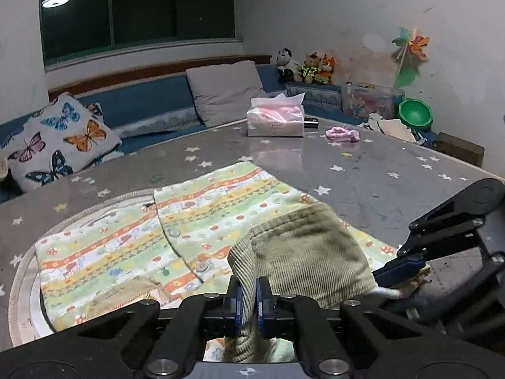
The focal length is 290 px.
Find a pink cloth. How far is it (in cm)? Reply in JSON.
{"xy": [343, 133], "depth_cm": 57.3}
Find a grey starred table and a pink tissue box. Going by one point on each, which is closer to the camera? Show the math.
Grey starred table: at (365, 187), depth: about 39.9 cm
Pink tissue box: at (275, 122), depth: about 58.4 cm
Compare the depths: 39.9 < 58.4
Answer: grey starred table
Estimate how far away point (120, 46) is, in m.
2.116
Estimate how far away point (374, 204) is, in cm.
35.7
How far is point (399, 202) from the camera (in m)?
0.359
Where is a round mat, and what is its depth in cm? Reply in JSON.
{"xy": [20, 282], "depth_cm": 24.6}
